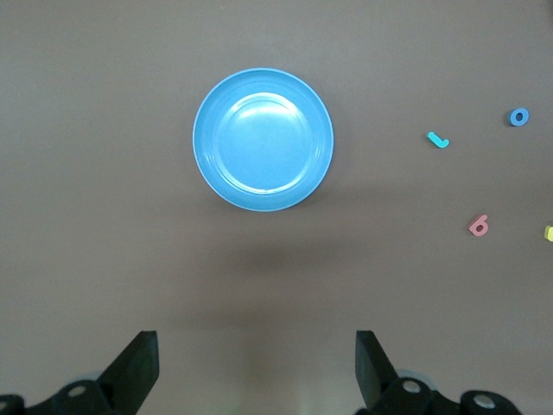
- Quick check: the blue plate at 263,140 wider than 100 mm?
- Yes.
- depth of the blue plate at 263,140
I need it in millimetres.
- 484 mm.
